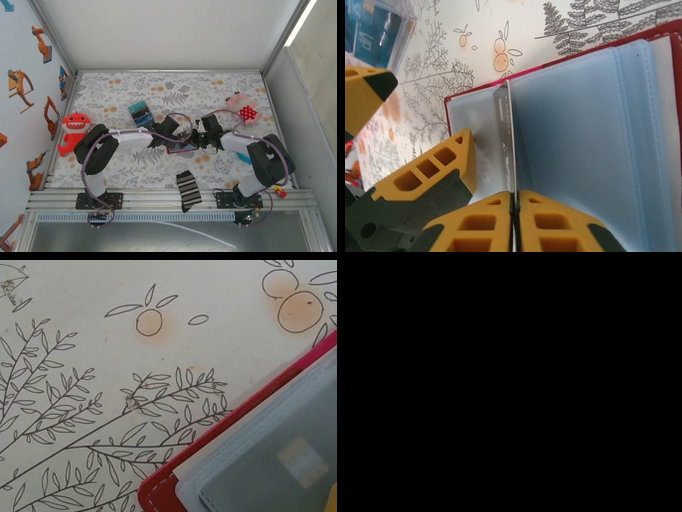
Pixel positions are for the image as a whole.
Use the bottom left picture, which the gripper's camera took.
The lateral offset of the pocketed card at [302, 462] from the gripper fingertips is 4.2 cm to the right.
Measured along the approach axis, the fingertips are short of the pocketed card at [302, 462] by 0.9 cm.
